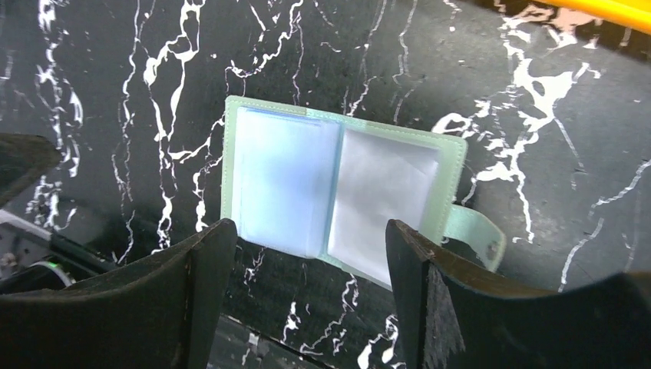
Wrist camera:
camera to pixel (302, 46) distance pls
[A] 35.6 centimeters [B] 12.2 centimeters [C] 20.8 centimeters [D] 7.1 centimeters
[C]
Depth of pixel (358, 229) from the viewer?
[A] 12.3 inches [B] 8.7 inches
[B]
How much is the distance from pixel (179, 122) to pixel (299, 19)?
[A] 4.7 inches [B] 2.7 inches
[A]
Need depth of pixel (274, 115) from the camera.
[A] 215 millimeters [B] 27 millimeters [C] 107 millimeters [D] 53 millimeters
[A]
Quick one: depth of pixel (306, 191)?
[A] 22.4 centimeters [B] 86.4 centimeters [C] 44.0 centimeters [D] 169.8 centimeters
[A]
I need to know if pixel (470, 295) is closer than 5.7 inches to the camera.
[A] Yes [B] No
[A]
